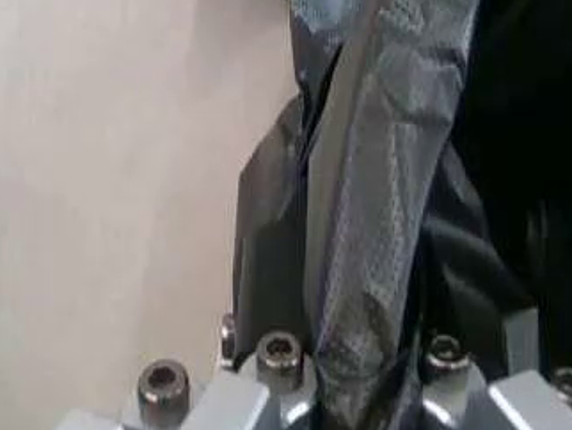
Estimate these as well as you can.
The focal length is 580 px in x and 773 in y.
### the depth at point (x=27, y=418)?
Around 16 inches.

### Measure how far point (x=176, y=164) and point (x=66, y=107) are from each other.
Around 3 inches, point to point.

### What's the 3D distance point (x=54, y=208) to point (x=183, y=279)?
About 4 inches apart.

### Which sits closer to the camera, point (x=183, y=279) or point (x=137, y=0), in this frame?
Point (x=137, y=0) is nearer the lens.

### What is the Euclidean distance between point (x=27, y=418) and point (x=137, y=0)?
About 10 inches.

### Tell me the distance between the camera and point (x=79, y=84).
I'd estimate 13 inches.

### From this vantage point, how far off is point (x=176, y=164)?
Maybe 14 inches.

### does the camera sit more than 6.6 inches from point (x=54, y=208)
Yep

